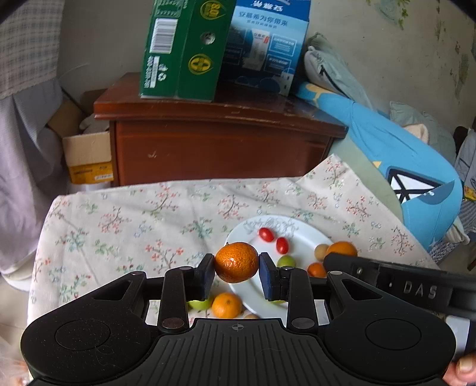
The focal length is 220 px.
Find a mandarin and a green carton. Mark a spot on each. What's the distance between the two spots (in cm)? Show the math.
Mandarin: at (237, 261), depth ≈ 14.0 cm
Green carton: at (181, 50), depth ≈ 24.8 cm
Difference in the image plane ≈ 26.5 cm
Depth difference = 24.8 − 14.0 = 10.8 cm
Total distance = √(difference in the image plane² + depth difference²) = √(26.5² + 10.8²) = 28.6 cm
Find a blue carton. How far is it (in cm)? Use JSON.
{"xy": [265, 44], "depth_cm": 46.6}
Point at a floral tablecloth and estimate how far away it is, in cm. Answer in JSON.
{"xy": [125, 226], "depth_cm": 31.4}
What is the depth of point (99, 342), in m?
0.045
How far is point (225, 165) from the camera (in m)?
0.422
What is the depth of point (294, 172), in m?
0.496
